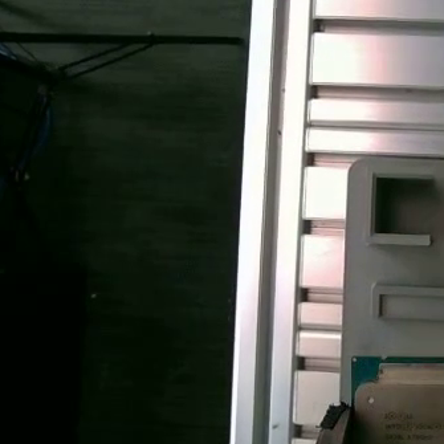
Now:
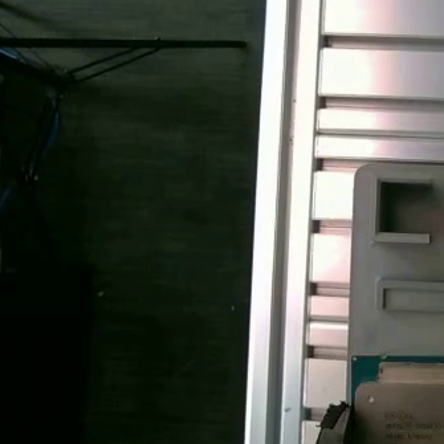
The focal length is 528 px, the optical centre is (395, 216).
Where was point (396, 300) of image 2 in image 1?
[394, 307]
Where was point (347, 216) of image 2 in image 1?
[341, 216]
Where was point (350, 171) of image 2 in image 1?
[344, 166]
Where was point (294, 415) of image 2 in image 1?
[283, 432]
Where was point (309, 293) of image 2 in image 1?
[299, 299]
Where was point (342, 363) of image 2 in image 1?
[335, 375]
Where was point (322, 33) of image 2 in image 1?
[314, 17]
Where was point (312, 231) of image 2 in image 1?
[302, 231]
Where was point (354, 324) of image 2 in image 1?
[348, 331]
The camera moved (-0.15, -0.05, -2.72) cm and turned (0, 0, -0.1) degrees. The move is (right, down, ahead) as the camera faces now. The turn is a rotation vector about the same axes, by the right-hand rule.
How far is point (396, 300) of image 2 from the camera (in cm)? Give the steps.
In image 1: (394, 307)
Lens distortion: small
Corrected for the turn = (394, 307) rotated by (0, 0, 0.1) degrees = (394, 307)
Shift in y = 307 − 300 = 7 px, too small to triangulate
Depth ≈ 31.8 cm
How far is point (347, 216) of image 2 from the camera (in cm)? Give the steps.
In image 1: (341, 216)
Lens distortion: small
Corrected for the turn = (341, 216) rotated by (0, 0, 0.1) degrees = (341, 216)
Shift in x = 341 − 347 = -6 px, too small to triangulate
Depth ≈ 33.5 cm
